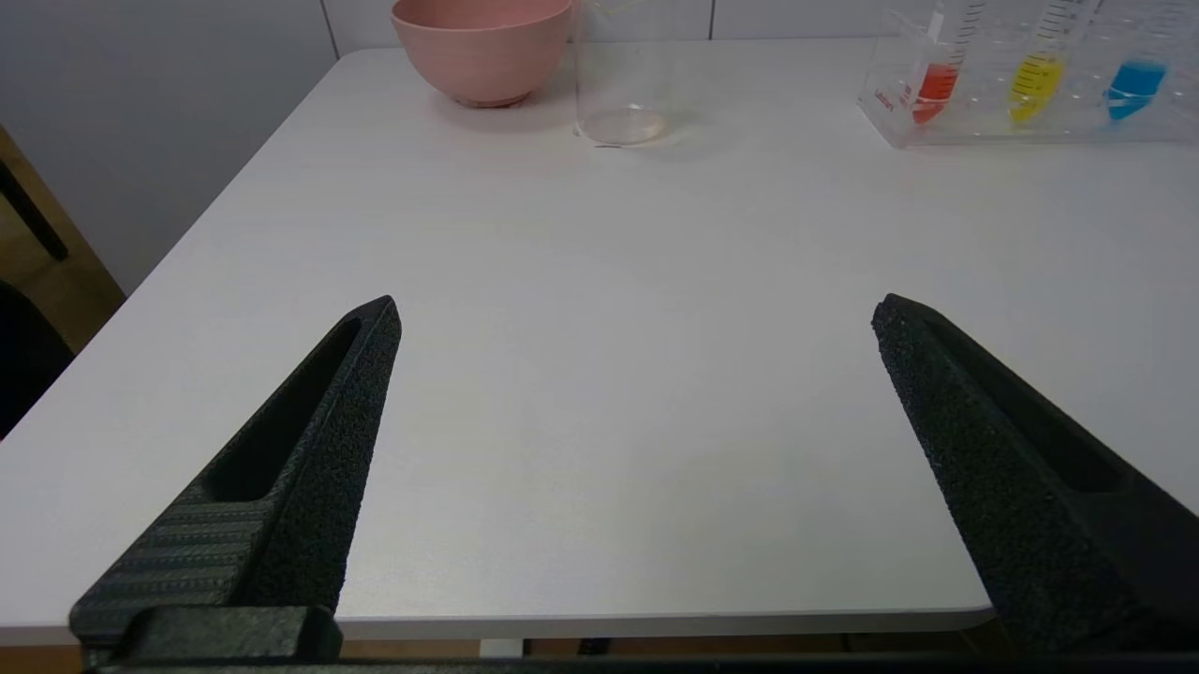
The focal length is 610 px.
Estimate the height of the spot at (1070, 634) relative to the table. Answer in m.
Approx. 0.145 m.

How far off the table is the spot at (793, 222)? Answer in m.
Approx. 0.000 m.

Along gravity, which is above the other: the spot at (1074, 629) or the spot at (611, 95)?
The spot at (1074, 629).

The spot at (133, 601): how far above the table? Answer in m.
Approx. 0.160 m.

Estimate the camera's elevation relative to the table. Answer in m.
Approx. 0.221 m.

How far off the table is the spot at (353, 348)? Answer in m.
Approx. 0.150 m.

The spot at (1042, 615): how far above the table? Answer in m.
Approx. 0.142 m.

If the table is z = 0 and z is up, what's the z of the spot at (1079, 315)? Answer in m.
Approx. 0.000 m.

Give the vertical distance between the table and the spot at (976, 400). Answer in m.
Approx. 0.149 m.

